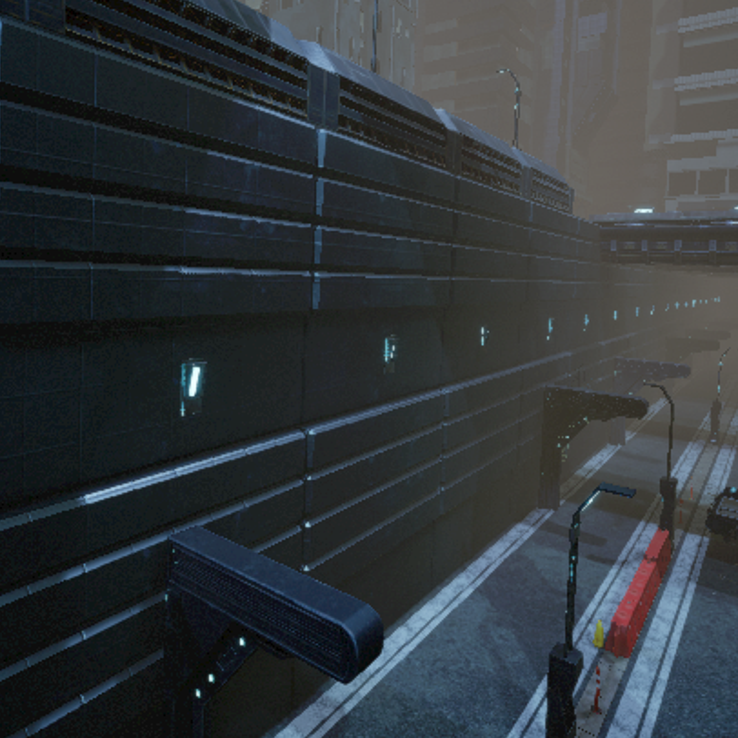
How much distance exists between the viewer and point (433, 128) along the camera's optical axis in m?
15.5

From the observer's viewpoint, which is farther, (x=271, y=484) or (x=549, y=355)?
(x=549, y=355)

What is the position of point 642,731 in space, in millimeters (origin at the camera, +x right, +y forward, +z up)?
(5519, 13264, -7267)

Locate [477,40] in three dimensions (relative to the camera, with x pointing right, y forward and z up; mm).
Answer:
(10667, 54651, 32442)

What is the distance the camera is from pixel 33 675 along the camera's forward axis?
7718 mm

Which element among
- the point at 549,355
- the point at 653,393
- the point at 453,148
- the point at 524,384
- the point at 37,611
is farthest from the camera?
the point at 653,393

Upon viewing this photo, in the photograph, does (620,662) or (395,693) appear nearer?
(395,693)

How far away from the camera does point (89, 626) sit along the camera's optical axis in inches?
331

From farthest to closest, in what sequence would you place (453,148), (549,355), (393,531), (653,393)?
1. (653,393)
2. (549,355)
3. (453,148)
4. (393,531)

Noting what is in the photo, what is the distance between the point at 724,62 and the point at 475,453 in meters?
61.2

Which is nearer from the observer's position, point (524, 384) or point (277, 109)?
point (277, 109)

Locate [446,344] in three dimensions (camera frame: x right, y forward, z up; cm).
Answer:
(217, 1679, 78)

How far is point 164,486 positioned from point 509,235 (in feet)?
47.1

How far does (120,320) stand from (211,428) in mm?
2682

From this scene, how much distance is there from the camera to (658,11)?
62.5m

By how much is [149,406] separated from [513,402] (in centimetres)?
1499

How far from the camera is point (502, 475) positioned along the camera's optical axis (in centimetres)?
2164

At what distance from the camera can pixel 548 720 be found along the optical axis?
1139 centimetres

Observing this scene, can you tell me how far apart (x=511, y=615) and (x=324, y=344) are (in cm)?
986

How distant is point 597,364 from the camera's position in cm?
3076

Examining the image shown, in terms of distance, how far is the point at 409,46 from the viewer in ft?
125

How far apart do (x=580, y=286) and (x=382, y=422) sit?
1659 cm

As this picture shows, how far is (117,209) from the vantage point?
757 cm
